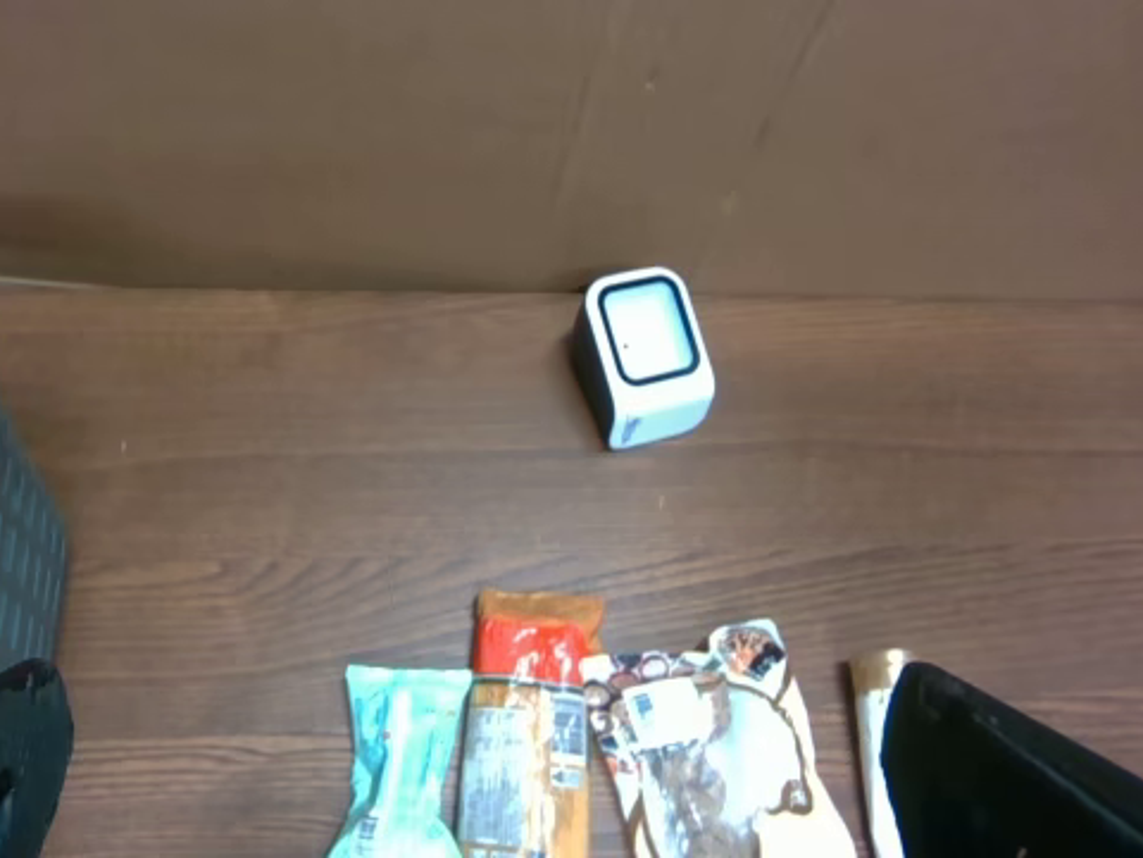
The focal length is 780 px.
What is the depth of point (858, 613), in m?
0.602
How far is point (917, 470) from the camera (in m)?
0.671
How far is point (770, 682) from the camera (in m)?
0.541
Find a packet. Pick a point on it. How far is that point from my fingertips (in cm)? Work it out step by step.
Where the fingertips would meet: pixel (461, 705), depth ≈ 9.5 cm
Packet: pixel (698, 716), depth ≈ 52.4 cm
Forward = object depth - fingertip depth = 52.4 - 9.5 = 42.9 cm
Right of the fingertips ≈ 15.7 cm
Down from the fingertips ≈ 16.0 cm
Distance = sqrt(forward^2 + right^2 + down^2) = sqrt(42.9^2 + 15.7^2 + 16.0^2) = 48.4 cm
